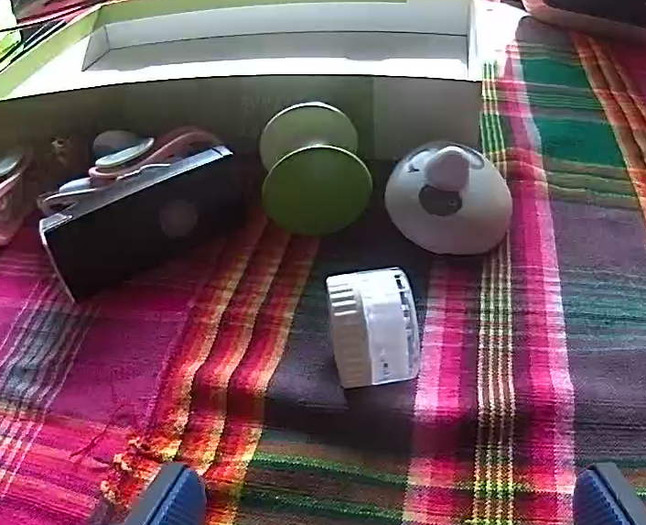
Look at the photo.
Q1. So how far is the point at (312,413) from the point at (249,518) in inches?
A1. 1.2

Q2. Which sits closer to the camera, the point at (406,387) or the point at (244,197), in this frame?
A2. point at (406,387)

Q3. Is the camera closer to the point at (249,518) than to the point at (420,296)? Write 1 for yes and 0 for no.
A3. 1

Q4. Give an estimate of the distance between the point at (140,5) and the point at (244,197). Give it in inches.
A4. 9.0

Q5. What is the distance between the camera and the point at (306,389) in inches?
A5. 5.4

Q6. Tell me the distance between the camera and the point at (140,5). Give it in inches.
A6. 13.0

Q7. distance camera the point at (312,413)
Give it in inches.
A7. 5.2

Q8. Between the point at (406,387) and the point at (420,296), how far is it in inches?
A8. 1.3

